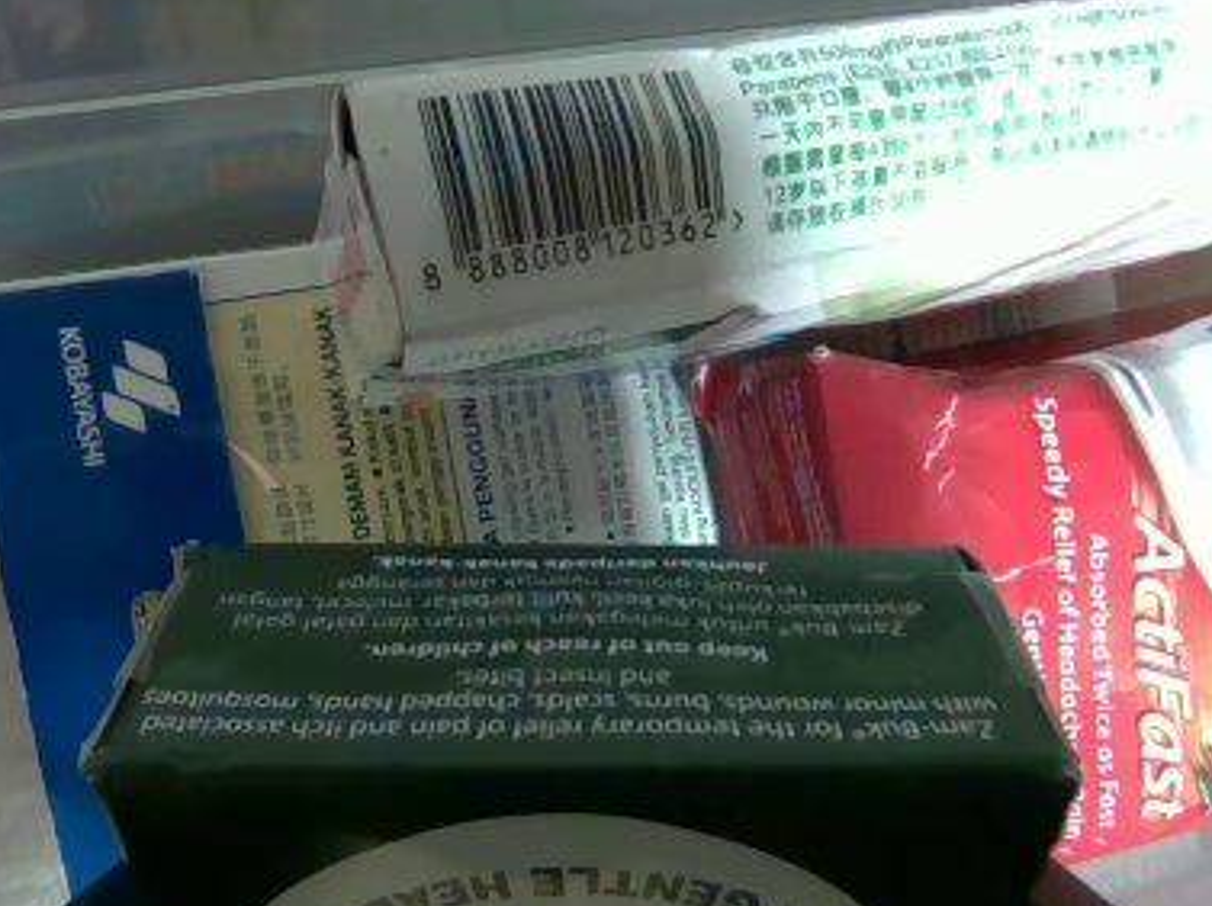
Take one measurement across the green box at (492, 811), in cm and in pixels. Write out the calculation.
Physical span ≈ 6.0 cm
Endpoints: (107, 811), (1065, 811)
Span in pixels = 1065 − 107 = 958 px
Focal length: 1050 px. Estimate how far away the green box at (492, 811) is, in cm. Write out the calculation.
Distance = focal length × physical span / span in pixels = 1050 × 6.0 / 958 = 6.6 cm
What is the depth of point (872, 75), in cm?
9.8
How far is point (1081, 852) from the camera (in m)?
0.13
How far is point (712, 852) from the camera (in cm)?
6.6
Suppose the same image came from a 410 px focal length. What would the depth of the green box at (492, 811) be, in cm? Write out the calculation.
Distance = focal length × physical span / span in pixels = 410 × 6.0 / 958 = 2.6 cm
